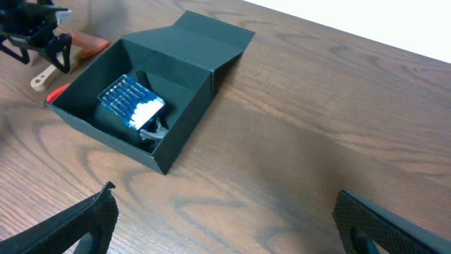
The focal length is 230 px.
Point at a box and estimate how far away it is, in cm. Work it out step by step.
Position in the image: (184, 52)
Opposite edges: (111, 47), (207, 108)
Span in pixels = √((207 − 111)² + (108 − 47)²) = 114 px
Real span ≈ 21.6 cm
Distance = focal length × real span ÷ span in pixels = 230 × 21.6 ÷ 114 = 43.6 cm
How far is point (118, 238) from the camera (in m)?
0.332
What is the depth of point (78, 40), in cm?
52.9
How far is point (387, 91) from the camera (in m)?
0.499
